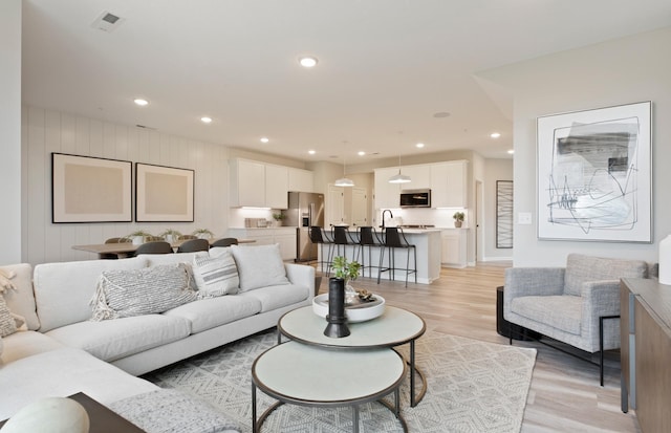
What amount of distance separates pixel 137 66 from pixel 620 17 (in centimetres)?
438

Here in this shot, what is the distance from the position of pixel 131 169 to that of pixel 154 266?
3.93 m

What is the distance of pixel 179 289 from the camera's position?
2701 millimetres

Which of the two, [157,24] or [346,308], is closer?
[346,308]

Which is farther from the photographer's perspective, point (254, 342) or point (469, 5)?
point (254, 342)

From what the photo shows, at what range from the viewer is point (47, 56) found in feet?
11.0

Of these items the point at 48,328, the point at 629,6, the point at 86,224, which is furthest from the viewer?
the point at 86,224

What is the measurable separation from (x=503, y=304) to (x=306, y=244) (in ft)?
19.6

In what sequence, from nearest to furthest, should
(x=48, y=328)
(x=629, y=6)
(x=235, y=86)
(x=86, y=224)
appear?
(x=48, y=328) < (x=629, y=6) < (x=235, y=86) < (x=86, y=224)

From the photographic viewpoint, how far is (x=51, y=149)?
16.4 feet

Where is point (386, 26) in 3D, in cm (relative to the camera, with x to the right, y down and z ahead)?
(42, -156, 283)

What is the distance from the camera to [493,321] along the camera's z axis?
3701 mm

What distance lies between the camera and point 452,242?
783 cm

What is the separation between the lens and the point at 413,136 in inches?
258

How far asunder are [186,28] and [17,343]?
2.51 metres

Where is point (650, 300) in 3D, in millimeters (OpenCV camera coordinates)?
(1415, 377, 1540)

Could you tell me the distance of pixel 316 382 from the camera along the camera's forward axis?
1575mm

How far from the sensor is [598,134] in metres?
3.04

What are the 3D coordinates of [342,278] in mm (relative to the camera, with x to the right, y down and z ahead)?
(41, 374, 2074)

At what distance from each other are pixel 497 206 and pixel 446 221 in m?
1.80

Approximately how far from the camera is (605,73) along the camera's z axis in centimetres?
307

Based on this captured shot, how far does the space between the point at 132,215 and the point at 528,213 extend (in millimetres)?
5968
